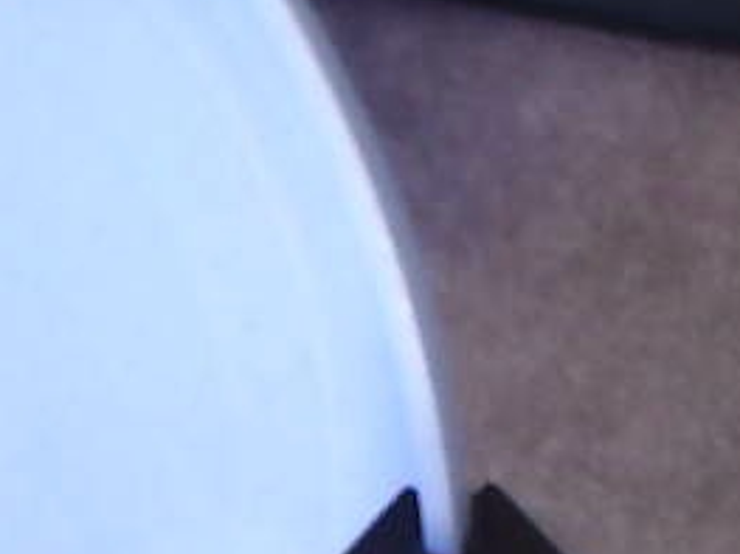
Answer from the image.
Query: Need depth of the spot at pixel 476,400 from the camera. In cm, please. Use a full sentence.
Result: The distance from the camera to the spot at pixel 476,400 is 27.1 cm.
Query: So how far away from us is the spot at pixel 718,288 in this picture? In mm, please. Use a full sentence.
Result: The spot at pixel 718,288 has a depth from the camera of 255 mm.
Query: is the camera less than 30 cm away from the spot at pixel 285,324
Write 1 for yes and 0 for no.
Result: 1
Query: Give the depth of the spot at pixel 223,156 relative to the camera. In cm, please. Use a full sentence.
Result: The distance from the camera to the spot at pixel 223,156 is 13.5 cm.
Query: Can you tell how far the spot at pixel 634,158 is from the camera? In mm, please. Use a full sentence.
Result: The spot at pixel 634,158 appears at a camera distance of 266 mm.
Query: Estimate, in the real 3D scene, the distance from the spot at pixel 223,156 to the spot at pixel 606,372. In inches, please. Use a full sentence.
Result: The actual distance between the spot at pixel 223,156 and the spot at pixel 606,372 is close to 5.7 in.
